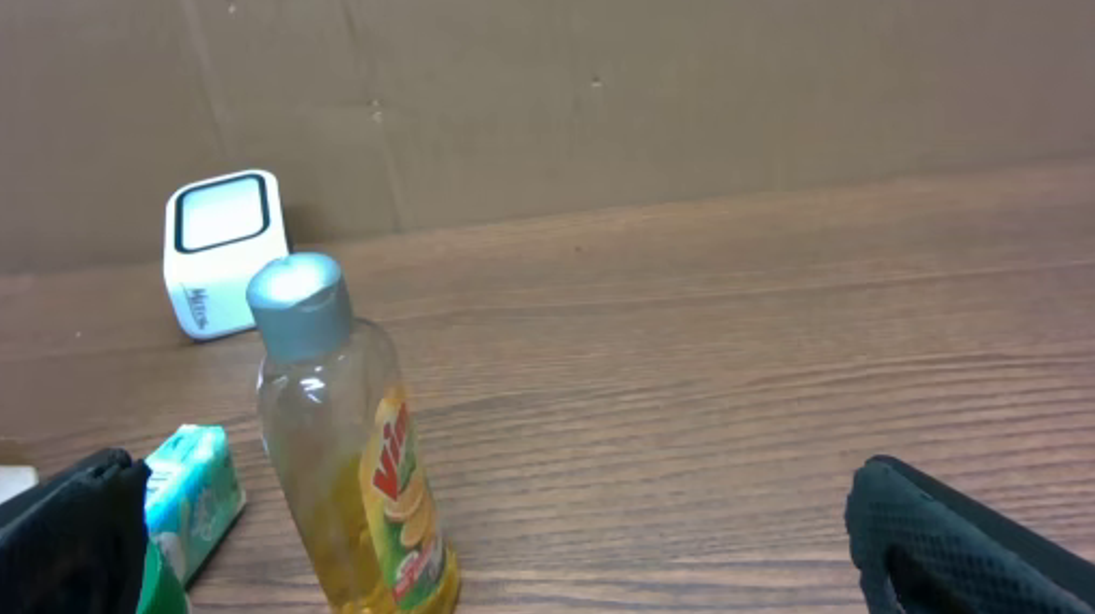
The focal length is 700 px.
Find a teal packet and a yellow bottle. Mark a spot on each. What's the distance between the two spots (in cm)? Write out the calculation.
Teal packet: pixel (192, 500), depth ≈ 32.0 cm
Yellow bottle: pixel (333, 393), depth ≈ 22.8 cm
Offset across the image ≈ 11.4 cm
Depth offset = 32.0 - 22.8 = 9.2 cm
Total distance = √(offset across the image² + depth offset²) = √(11.4² + 9.2²) = 14.6 cm
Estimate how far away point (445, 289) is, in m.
0.544
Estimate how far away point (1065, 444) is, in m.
0.317
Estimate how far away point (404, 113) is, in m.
0.617
